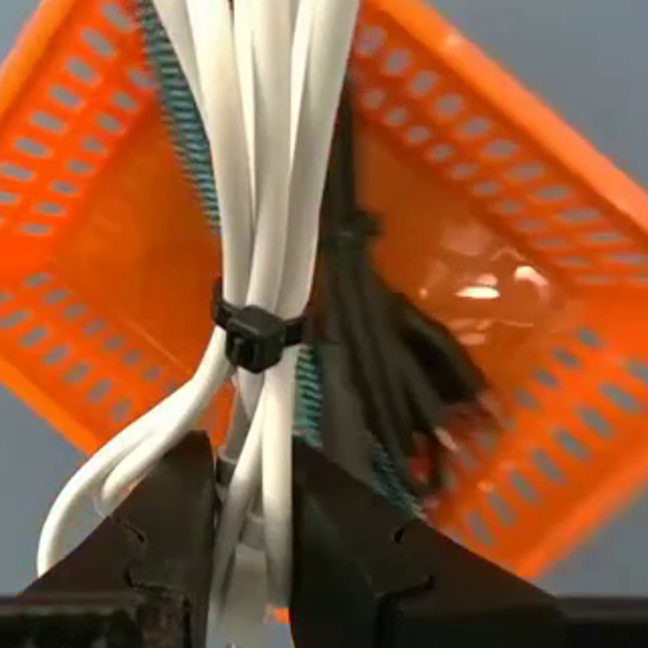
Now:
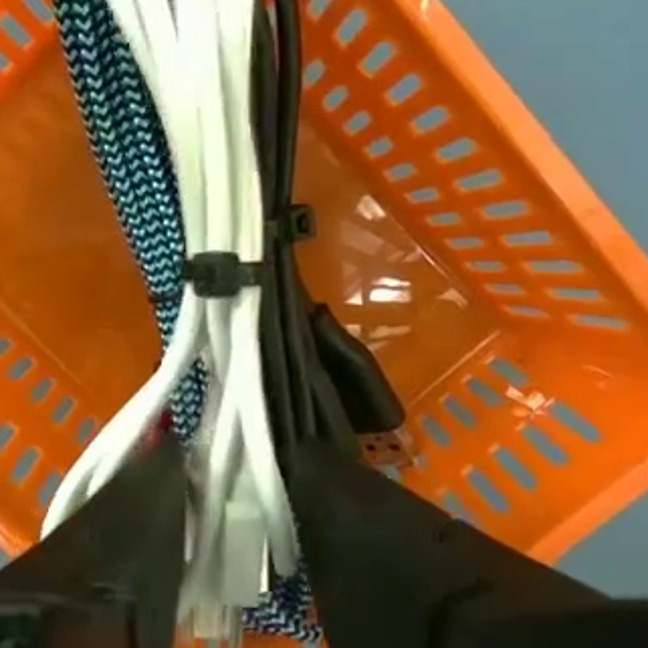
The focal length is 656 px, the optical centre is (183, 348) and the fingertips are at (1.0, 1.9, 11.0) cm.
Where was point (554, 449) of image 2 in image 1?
[625, 398]
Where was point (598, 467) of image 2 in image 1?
out of view
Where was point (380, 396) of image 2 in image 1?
[463, 370]
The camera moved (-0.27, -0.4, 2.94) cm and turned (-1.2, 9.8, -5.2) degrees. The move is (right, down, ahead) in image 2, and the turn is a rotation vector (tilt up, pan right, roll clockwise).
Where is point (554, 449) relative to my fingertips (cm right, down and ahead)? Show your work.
In image 1: (625, 398)
Lens distortion: small
Corrected for the turn = (625, 398) rotated by (1.2, -9.8, 5.2) degrees = (472, 412)
Parallax in x = 472 - 554 = -82 px
Pixels from centre = 472 - 183 = 289 px
Depth = (focal length × move right - pixels from centre × move ahead) / parallax = (656 × (-0.27) - 289 × 2.94) / (-82) = (-177.12 - 849.66) / (-82) = -1026.78 / (-82) = 12.5 cm
Right of the camera = (x - centre x) × depth / focal length = (554 - 183) × 12.5 / 656 = 7.1 cm
Down from the camera = (y - centre y) × depth / focal length = (449 - 348) × 12.5 / 656 = 1.9 cm
From the fingertips = (right, down, depth) - fingertips = (7.1, 1.9, 12.5) - (1.0, 1.9, 11.0) = (6.1, 0.0, 1.5) cm
If I closed now, would that point be between the fingertips? no
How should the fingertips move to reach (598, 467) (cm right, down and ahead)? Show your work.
In image 1: out of view, so can't triangulate
Estimated depth ≈ 11.8 cm
Right of the camera = (x - centre x) × depth / focal length = (598 - 183) × 11.8 / 656 = 7.5 cm
Down from the camera = (y - centre y) × depth / focal length = (467 - 348) × 11.8 / 656 = 2.1 cm
From the fingertips = (right, down, depth) - fingertips = (7.5, 2.1, 11.8) - (1.0, 1.9, 11.0) = (6.5, 0.2, 0.8) cm
If I closed now, would that point be between the fingertips? no
